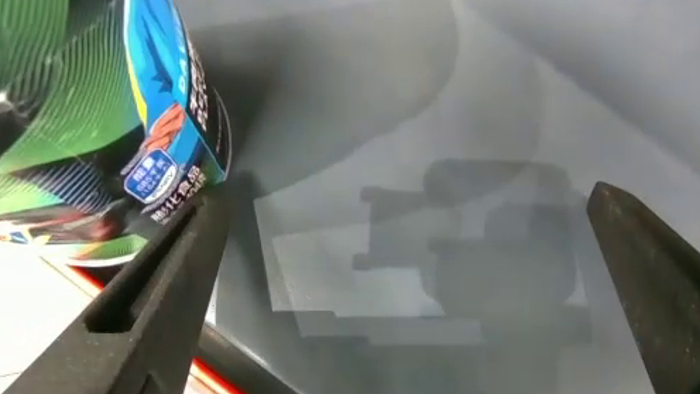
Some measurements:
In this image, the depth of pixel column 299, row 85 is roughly 156 millimetres.
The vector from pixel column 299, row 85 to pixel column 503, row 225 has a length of 80 millimetres.
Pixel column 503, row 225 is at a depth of 147 millimetres.
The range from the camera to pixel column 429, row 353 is 133 millimetres.
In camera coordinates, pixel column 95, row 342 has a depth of 77 millimetres.
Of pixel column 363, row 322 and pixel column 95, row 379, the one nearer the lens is pixel column 95, row 379.
